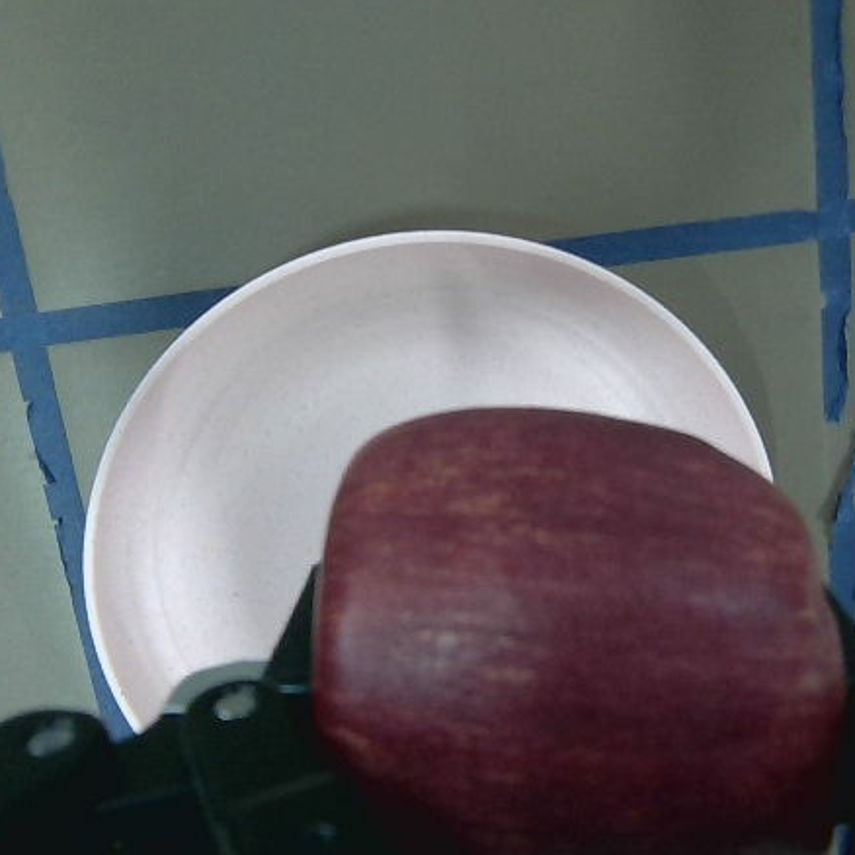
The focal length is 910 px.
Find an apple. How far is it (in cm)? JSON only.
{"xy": [578, 645], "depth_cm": 10.7}
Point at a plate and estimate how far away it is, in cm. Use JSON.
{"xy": [366, 336], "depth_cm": 26.6}
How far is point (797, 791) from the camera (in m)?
0.108
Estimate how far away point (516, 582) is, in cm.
11.0
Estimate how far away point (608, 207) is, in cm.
27.0
